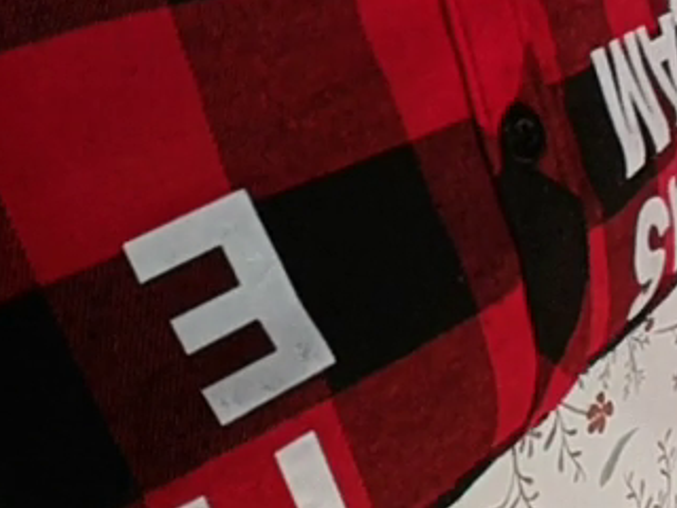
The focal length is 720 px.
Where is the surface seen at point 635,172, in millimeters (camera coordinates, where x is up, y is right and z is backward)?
(22, 83, -190)

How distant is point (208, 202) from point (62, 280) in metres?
0.029

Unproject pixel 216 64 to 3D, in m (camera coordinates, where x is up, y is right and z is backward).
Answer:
(0.033, -0.021, -0.123)

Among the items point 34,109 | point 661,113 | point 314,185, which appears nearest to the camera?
point 34,109

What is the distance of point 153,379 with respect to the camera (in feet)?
0.380

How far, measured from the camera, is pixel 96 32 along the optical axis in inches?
4.37

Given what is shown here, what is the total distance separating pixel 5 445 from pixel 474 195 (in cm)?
10.4

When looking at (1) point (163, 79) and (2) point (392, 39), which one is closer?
(1) point (163, 79)

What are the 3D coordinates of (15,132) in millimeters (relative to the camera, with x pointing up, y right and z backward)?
(19, -52, -106)

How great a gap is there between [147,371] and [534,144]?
0.100 metres

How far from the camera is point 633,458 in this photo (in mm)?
294

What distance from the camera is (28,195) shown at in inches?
4.26

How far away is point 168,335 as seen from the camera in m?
0.119

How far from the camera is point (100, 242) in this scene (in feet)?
0.375

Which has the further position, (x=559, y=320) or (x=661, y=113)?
(x=661, y=113)

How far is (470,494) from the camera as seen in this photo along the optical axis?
0.229 m

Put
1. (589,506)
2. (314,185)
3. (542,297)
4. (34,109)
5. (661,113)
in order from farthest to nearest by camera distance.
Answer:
(589,506) > (661,113) > (542,297) > (314,185) > (34,109)

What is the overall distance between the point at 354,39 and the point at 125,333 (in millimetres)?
70

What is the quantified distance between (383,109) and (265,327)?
4.9 centimetres

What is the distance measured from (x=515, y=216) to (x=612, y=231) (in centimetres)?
4.0

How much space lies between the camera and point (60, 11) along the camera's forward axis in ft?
0.352

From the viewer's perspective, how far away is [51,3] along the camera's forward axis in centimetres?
10.6

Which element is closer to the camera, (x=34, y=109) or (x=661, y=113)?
(x=34, y=109)
